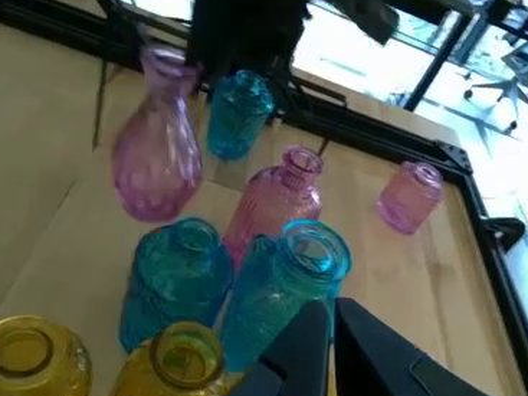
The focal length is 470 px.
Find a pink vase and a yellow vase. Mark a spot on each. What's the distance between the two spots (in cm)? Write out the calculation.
Pink vase: pixel (156, 150), depth ~ 28.9 cm
Yellow vase: pixel (22, 370), depth ~ 20.4 cm
Difference across the image ~ 11.8 cm
Depth difference = 28.9 - 20.4 = 8.5 cm
Distance = sqrt(difference across the image**2 + depth difference**2) = sqrt(11.8**2 + 8.5**2) = 14.5 cm
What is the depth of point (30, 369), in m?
0.206
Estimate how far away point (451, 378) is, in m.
0.068
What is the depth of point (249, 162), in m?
0.591
